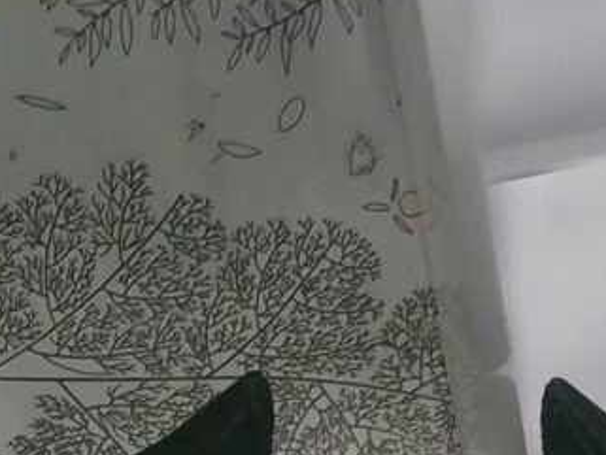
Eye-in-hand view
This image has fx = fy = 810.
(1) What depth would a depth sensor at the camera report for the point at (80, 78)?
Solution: Close to 16.0 centimeters.
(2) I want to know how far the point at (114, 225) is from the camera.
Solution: Roughly 16.4 centimeters.
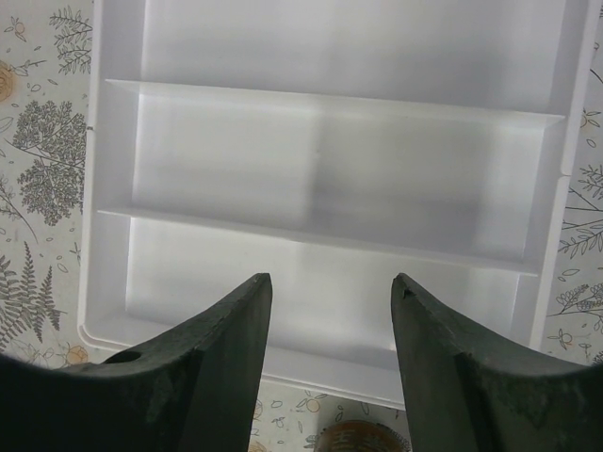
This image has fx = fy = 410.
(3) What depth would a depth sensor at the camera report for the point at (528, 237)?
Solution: Close to 22.5 centimeters.
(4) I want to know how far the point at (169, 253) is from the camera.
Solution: Roughly 28.9 centimeters.
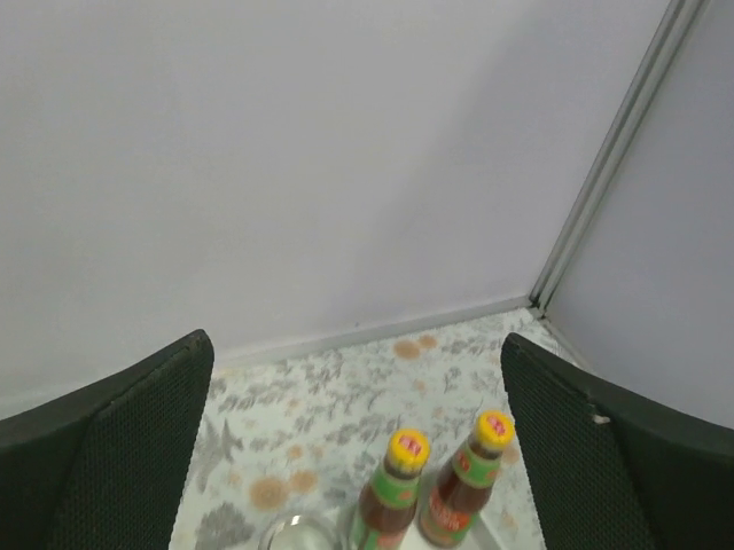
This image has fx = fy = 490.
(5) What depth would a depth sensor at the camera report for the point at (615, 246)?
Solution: Close to 75.8 centimeters.
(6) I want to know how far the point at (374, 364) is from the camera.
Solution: Roughly 70.3 centimeters.
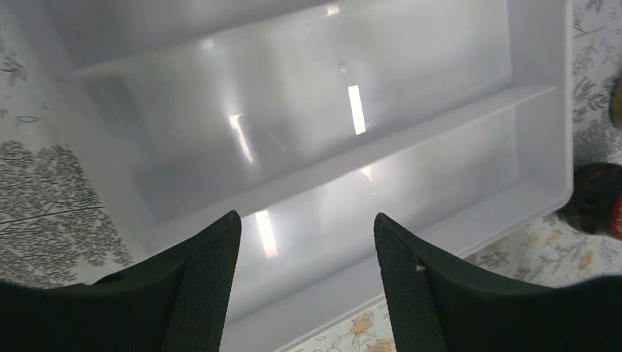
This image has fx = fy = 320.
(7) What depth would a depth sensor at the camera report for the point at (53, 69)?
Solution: Close to 14.2 centimeters.
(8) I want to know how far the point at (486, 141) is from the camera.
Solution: Roughly 23.9 centimeters.
